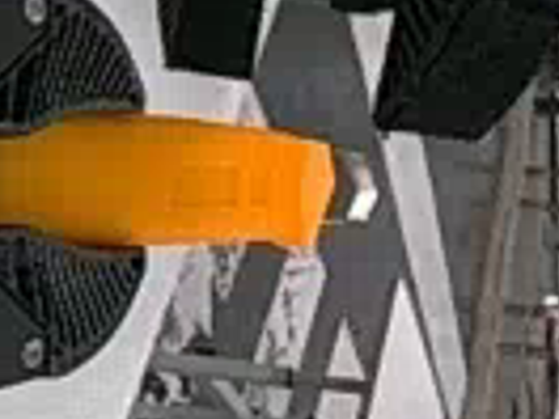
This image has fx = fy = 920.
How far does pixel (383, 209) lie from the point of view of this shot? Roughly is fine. 169 in
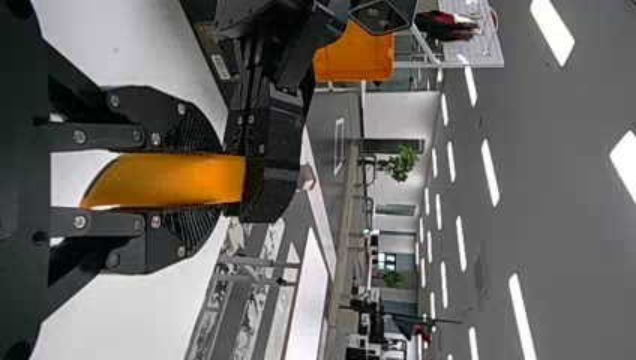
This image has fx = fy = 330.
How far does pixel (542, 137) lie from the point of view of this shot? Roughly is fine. 147 in
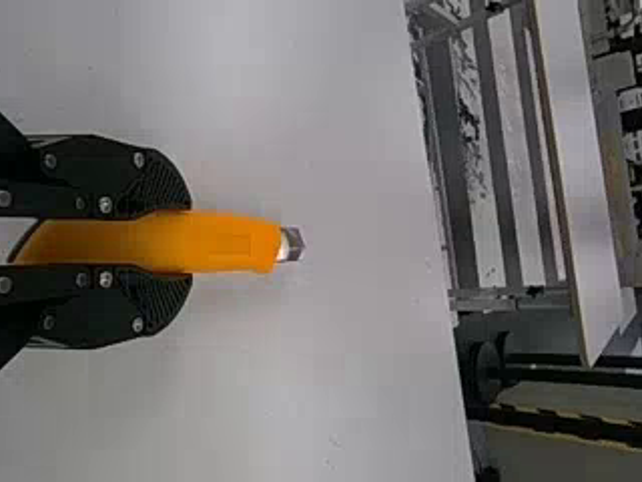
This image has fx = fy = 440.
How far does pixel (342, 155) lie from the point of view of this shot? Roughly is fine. 15 in
